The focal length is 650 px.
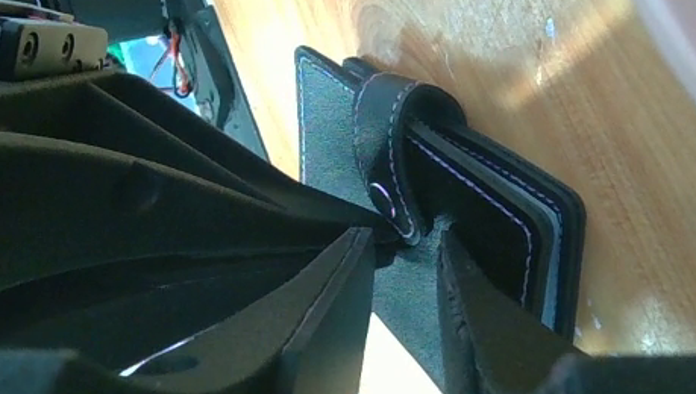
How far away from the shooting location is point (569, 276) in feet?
0.400

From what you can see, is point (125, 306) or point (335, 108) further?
point (335, 108)

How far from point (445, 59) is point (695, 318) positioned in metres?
0.082

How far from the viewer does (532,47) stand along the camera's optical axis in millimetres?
123

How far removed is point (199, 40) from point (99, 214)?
0.303 m

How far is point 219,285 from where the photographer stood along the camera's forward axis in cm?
12.1

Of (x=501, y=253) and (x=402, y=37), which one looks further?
(x=402, y=37)

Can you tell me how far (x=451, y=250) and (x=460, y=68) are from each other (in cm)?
4.7

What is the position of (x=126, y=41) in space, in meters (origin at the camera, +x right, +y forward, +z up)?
(-0.135, 0.413, 0.096)

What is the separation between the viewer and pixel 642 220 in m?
0.110

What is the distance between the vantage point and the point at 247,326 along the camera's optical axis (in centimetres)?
9.2

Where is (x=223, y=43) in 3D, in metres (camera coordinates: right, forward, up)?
(-0.069, 0.371, 0.087)

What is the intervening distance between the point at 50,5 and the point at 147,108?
25.6cm

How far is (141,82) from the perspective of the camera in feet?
0.518

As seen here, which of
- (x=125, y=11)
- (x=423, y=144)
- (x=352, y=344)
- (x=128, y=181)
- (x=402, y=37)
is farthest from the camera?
(x=125, y=11)

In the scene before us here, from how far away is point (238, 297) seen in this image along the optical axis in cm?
12.6

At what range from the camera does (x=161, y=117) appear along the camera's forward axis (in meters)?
0.158

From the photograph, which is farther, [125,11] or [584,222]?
[125,11]

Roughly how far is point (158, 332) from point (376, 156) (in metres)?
0.063

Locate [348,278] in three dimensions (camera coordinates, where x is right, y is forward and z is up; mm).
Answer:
(0, 117, -14)

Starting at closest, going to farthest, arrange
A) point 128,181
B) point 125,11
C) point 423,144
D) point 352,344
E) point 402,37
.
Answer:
point 128,181 → point 352,344 → point 423,144 → point 402,37 → point 125,11

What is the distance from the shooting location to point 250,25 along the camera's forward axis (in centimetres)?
30.7

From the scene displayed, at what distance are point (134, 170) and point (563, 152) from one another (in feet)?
0.254
